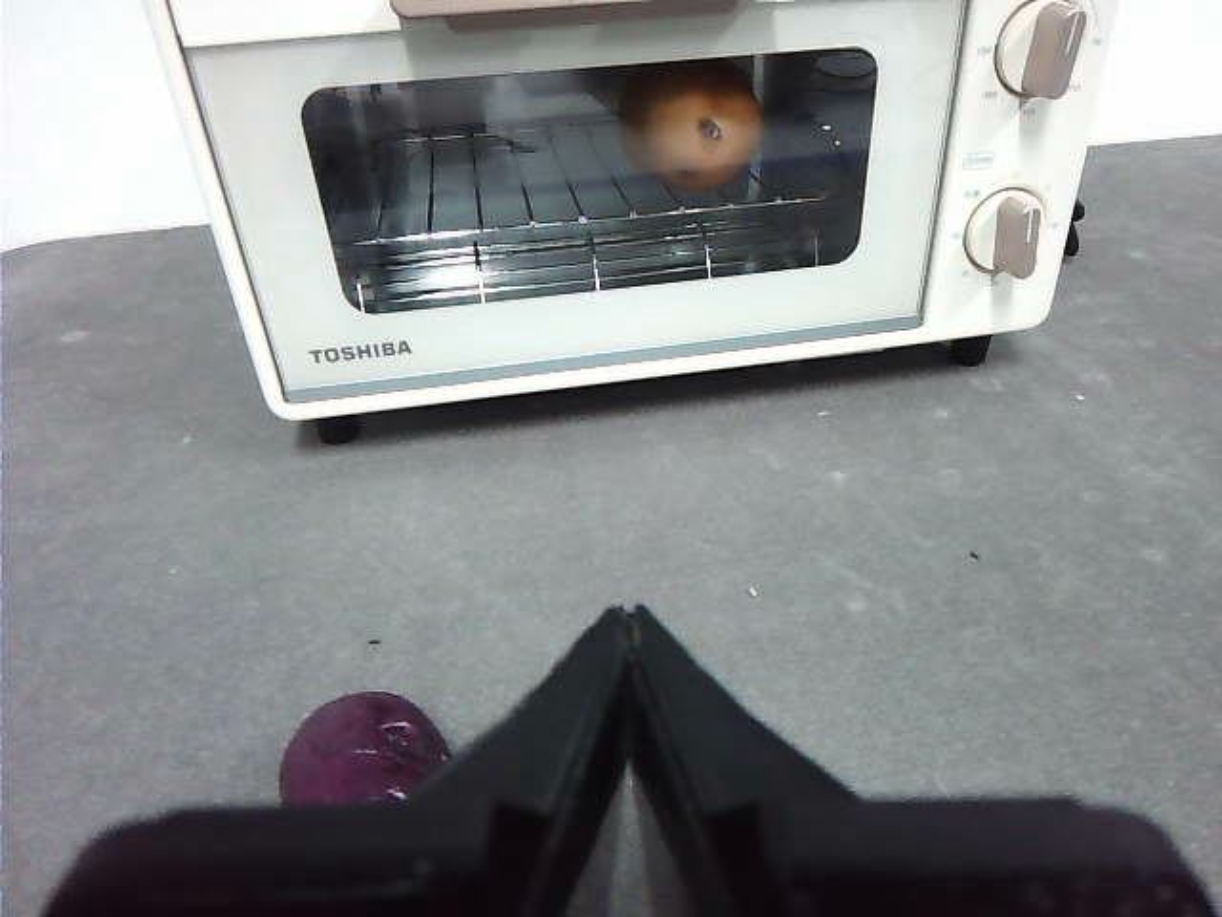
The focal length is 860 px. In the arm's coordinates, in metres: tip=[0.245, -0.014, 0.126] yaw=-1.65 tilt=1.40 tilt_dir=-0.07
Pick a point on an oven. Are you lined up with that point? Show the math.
Oven: pixel (631, 323)
Going straight down, the gripper lands: below the picture
Offset right in the picture ~ -0.002 m
Offset up in the picture ~ 0.274 m
Picture right, in the arm's axes = (cos(yaw), sin(yaw)) = (cos(-1.65), sin(-1.65)) = (-0.079, -0.997)
Picture up, in the arm's axes = (-sin(yaw), cos(yaw)) = (0.997, -0.079)
Move = offset right * picture right + offset up * picture up = -0.002 * (-0.079, -0.997) + 0.274 * (0.997, -0.079) = (0.273, -0.020) m
New position = tip + move = (0.245, -0.014) + (0.273, -0.020) = (0.518, -0.034) m
Distance to move = sqrt(0.273**2 + (-0.020)**2) = 0.274 m
Lined up (within 0.02 m)? 0.274 >= 0.02, so no
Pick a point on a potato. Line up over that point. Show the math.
Potato: pixel (692, 123)
Going straight down, the gripper lands: below the picture
Offset right in the picture ~ 0.025 m
Offset up in the picture ~ 0.273 m
Picture right, in the arm's axes = (cos(yaw), sin(yaw)) = (cos(-1.65), sin(-1.65)) = (-0.079, -0.997)
Picture up, in the arm's axes = (-sin(yaw), cos(yaw)) = (0.997, -0.079)
Move = offset right * picture right + offset up * picture up = 0.025 * (-0.079, -0.997) + 0.273 * (0.997, -0.079) = (0.270, -0.046) m
New position = tip + move = (0.245, -0.014) + (0.270, -0.046) = (0.515, -0.060) m
Distance to move = sqrt(0.270**2 + (-0.046)**2) = 0.274 m
Already lined up (within 0.02 m)? 0.274 >= 0.02, so no
